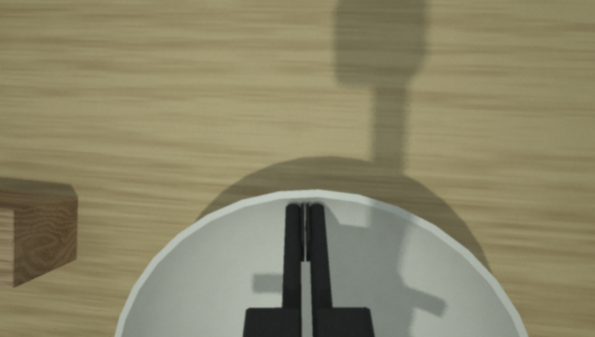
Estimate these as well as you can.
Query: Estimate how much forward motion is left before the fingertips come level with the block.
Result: 6 millimeters.
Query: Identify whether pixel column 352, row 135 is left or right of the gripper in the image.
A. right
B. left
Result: A. right
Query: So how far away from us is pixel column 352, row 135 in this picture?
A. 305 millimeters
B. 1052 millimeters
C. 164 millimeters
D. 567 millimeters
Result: C. 164 millimeters
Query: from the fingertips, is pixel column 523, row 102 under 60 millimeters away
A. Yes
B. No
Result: B. No
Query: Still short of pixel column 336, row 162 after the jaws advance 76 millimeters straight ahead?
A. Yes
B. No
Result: B. No
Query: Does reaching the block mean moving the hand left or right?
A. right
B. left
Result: B. left
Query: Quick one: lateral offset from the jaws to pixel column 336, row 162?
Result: Right: 19 millimeters.
